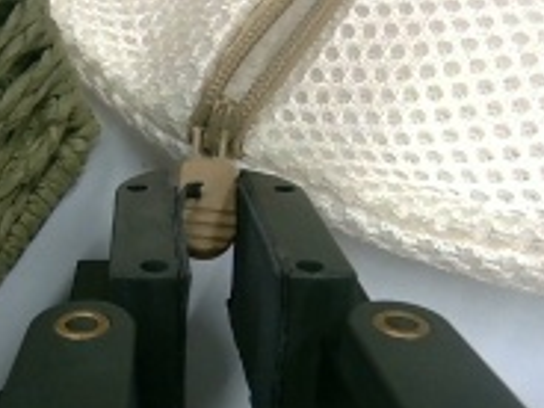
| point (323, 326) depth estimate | 82 millimetres |
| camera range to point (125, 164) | 128 millimetres |
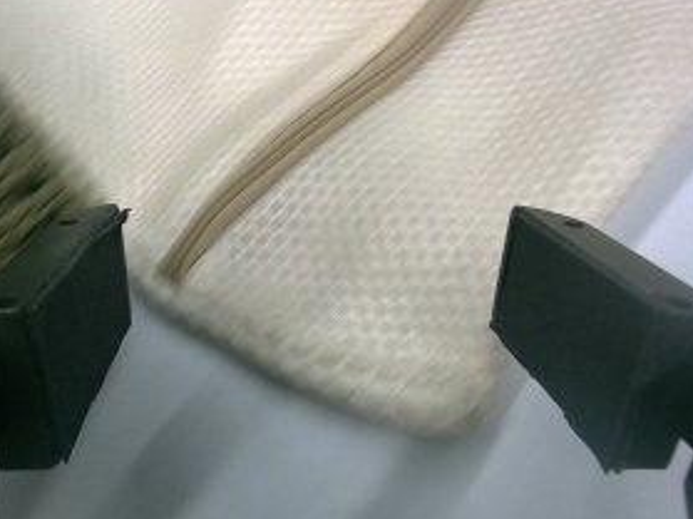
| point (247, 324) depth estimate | 124 millimetres |
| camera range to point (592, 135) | 143 millimetres |
